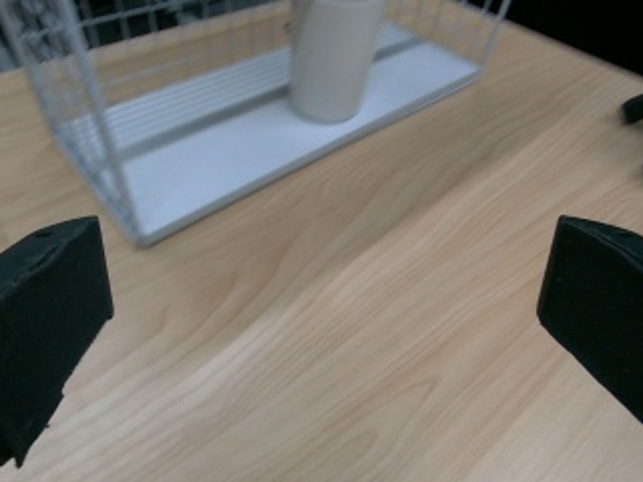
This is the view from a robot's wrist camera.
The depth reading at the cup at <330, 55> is 0.324 meters.
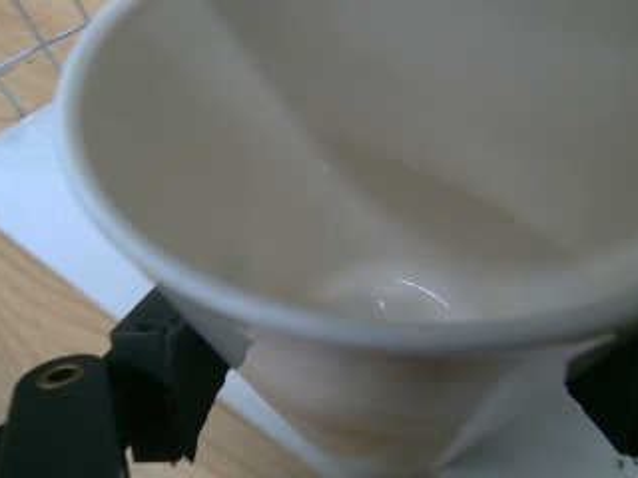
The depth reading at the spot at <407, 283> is 0.139 meters.
